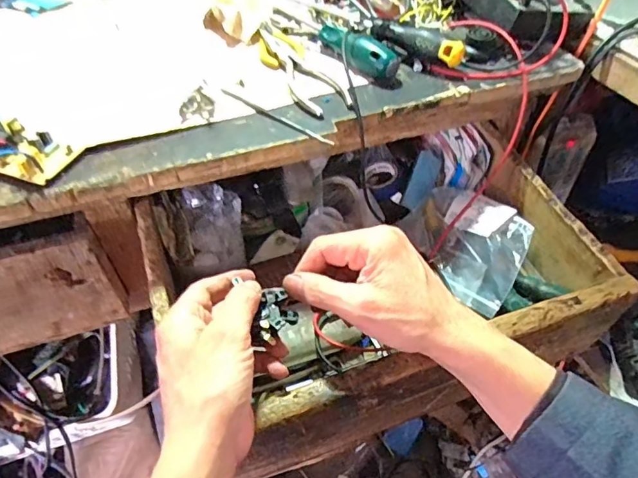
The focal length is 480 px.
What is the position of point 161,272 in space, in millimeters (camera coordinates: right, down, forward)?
(-140, 30, 428)

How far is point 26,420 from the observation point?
2.498 ft

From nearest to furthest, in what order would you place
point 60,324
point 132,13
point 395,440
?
point 60,324
point 132,13
point 395,440

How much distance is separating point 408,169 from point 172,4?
0.328 metres

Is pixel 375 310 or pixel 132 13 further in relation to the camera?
pixel 132 13

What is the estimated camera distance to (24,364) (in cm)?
78.7

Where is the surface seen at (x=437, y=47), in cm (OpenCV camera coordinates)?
(11.1, -18.1, 45.5)

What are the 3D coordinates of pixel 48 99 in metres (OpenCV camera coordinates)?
(-0.243, -0.126, 0.433)

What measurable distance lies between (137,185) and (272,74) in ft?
0.558

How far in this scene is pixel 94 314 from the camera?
496 mm

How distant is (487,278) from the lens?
481 millimetres

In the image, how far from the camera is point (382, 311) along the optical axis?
0.321 metres

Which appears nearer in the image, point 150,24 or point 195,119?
point 195,119

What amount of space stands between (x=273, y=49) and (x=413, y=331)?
0.314 metres

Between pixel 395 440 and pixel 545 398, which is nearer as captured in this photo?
pixel 545 398

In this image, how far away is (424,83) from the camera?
0.456 m

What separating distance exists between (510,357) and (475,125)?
31.3 cm

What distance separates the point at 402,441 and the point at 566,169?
26.68 inches

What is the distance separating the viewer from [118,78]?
18.19 inches

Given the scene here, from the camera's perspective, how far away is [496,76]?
0.464 m

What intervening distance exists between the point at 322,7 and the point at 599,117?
1.538 feet

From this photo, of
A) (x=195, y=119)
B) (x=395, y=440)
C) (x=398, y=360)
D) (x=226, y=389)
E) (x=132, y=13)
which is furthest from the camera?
(x=395, y=440)

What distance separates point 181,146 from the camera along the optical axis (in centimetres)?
39.8
